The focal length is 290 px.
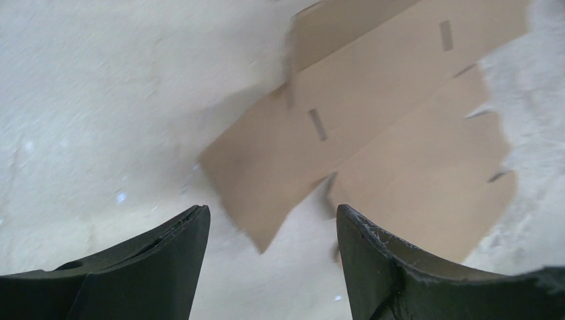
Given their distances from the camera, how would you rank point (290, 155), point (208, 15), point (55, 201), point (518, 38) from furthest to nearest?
1. point (518, 38)
2. point (290, 155)
3. point (208, 15)
4. point (55, 201)

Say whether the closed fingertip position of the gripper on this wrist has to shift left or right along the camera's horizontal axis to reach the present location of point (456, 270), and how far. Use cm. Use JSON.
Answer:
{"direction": "right", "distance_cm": 4.8}

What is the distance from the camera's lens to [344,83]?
25.4 cm

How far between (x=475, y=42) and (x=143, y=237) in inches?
14.95

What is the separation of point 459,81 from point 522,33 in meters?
0.130

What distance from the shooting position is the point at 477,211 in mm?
353

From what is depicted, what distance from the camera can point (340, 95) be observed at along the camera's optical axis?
0.829 feet

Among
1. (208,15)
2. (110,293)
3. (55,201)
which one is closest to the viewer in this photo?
(110,293)

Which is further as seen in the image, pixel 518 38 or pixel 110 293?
pixel 518 38

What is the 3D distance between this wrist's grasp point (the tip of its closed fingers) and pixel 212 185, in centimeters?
8.2

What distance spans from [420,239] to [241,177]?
217 millimetres

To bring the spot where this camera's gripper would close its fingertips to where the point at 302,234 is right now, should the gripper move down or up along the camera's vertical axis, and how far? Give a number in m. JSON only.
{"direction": "down", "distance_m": 0.038}

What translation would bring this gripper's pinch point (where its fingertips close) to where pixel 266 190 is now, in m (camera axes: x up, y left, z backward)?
(0.003, 0.008, -0.084)

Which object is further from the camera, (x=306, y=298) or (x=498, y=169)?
(x=498, y=169)

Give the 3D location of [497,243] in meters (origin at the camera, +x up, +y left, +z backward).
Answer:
(-0.107, -0.281, -0.378)

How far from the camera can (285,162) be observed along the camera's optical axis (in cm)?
23.7

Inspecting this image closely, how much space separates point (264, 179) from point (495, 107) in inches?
12.11

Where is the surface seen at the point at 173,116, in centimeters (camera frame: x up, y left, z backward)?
(3.2, 7.9, -19.9)

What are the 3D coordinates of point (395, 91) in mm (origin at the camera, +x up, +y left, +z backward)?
(70, -106, -278)

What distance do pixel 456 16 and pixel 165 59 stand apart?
0.298m

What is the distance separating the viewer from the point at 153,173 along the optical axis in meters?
0.197

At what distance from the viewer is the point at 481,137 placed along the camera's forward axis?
0.341m

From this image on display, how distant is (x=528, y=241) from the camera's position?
410 millimetres

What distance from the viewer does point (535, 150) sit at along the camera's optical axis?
0.393 m

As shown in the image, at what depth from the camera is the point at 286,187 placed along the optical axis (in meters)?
0.240

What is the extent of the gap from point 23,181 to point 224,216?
12.4 centimetres

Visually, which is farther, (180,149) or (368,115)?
(368,115)
